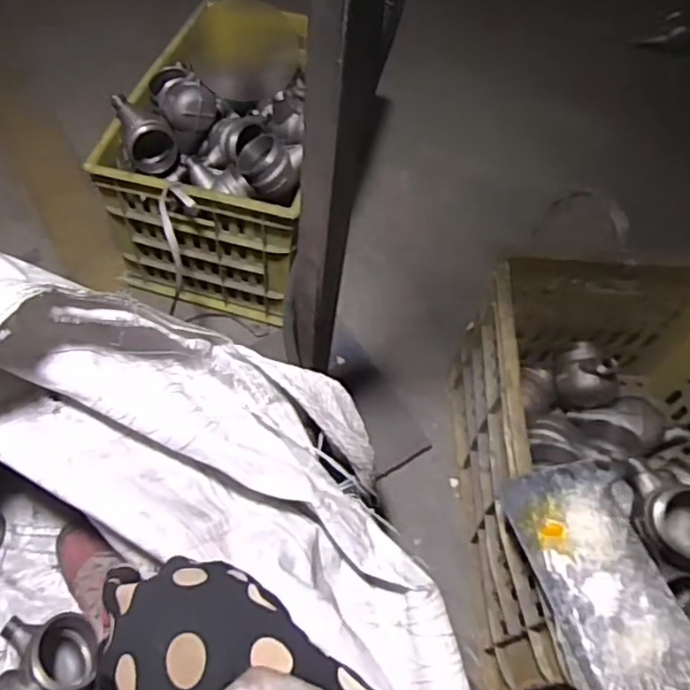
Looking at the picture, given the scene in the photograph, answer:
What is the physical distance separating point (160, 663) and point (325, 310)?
44.0cm

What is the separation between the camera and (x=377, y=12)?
41.6 centimetres

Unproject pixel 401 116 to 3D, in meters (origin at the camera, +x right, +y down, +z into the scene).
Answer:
(0.127, -0.543, 1.493)

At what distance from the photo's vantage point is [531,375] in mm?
1048

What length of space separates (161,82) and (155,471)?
66.7 cm

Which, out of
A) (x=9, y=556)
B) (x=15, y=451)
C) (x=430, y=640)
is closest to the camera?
(x=15, y=451)

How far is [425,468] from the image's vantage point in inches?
41.57

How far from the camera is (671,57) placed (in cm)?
177.4

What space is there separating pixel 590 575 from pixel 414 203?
886 mm

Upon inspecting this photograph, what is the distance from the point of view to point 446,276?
1.298 metres

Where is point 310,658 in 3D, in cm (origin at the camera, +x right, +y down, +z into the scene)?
(-2.5, 18.8, 41.4)

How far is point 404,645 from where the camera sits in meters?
0.729

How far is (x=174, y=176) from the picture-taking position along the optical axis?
0.993 metres

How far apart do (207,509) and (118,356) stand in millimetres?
194

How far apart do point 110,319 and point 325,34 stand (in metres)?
0.359

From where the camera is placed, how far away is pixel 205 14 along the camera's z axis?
3.681ft

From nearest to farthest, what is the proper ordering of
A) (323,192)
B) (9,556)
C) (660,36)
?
(323,192), (9,556), (660,36)

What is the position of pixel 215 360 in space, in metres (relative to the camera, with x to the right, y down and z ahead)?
(-0.151, 0.016, 0.722)

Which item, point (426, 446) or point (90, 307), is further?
point (426, 446)

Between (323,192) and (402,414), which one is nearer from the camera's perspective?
(323,192)

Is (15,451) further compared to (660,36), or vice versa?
(660,36)

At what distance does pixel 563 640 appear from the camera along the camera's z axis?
2.183ft

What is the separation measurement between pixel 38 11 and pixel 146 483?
1.386 m
